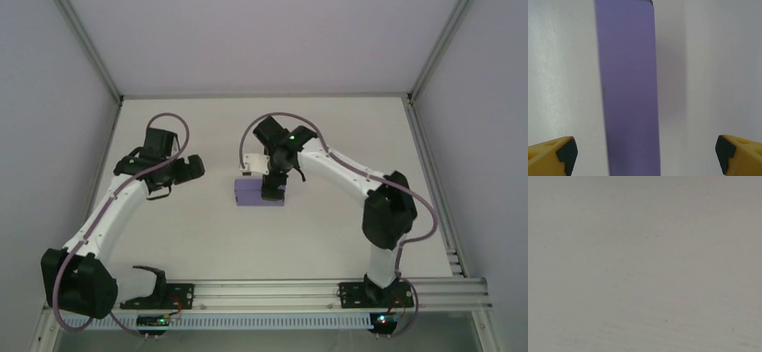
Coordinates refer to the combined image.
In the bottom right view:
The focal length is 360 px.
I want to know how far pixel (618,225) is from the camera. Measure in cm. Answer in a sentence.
The camera is separated from pixel (618,225) by 23.9 centimetres.

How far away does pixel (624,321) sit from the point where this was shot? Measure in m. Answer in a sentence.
From where the picture was taken, pixel (624,321) is about 0.236 metres away.

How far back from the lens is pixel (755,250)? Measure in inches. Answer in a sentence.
The distance from the camera to pixel (755,250) is 9.8 inches.

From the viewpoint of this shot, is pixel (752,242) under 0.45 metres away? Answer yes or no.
Yes

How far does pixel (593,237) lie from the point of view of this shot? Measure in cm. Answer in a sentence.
Along the camera's viewing axis, pixel (593,237) is 23.7 centimetres out.

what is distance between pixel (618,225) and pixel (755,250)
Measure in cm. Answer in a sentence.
Measured point to point, pixel (618,225) and pixel (755,250) are 9.8 centimetres apart.

